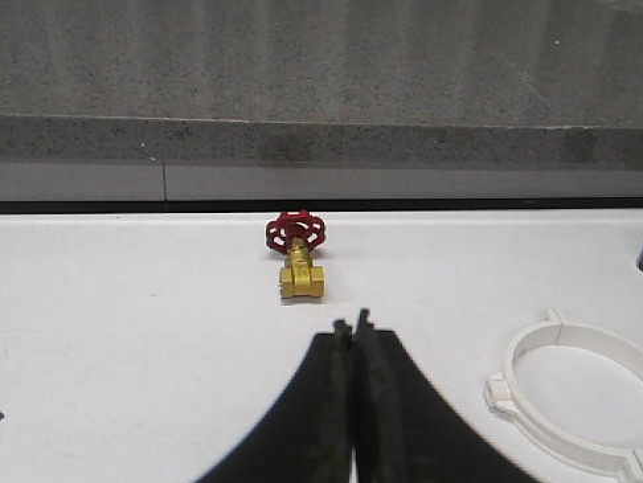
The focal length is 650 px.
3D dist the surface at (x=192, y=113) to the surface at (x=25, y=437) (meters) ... 0.288
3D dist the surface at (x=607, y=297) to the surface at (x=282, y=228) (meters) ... 0.284
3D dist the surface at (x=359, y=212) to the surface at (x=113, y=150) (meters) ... 0.233
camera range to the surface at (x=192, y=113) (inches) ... 22.3
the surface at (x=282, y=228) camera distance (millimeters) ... 551
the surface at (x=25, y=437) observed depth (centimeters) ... 40.4
